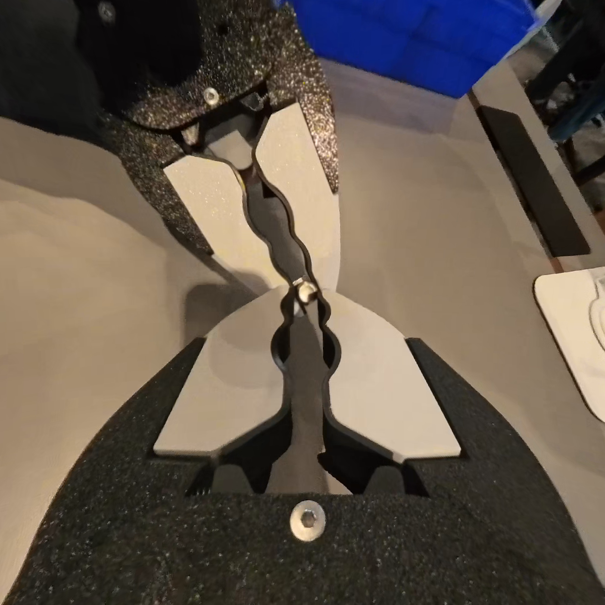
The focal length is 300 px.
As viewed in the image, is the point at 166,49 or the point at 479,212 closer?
the point at 166,49

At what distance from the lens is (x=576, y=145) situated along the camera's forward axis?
8.066ft

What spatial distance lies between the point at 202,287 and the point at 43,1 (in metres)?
0.15

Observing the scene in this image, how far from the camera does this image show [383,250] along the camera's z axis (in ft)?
0.91

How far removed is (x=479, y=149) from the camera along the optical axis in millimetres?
409

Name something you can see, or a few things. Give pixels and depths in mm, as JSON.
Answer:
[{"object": "bolt", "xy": [306, 292], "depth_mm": 139}, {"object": "black strip", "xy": [531, 181], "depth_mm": 431}]

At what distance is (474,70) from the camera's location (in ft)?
1.29

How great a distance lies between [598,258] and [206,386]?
573mm

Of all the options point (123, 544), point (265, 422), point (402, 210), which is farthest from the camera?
point (402, 210)

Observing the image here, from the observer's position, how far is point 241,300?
0.21 metres

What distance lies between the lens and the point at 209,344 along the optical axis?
0.09 m

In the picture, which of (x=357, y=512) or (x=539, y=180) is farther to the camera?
(x=539, y=180)

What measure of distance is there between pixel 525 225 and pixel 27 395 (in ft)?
1.65

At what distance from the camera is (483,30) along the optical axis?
13.51 inches

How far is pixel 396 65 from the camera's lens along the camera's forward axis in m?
0.37

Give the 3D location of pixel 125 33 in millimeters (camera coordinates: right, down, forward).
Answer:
(-65, -99, 117)

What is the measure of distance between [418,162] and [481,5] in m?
0.16

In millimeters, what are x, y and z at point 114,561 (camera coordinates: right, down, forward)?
(-27, 38, 43)
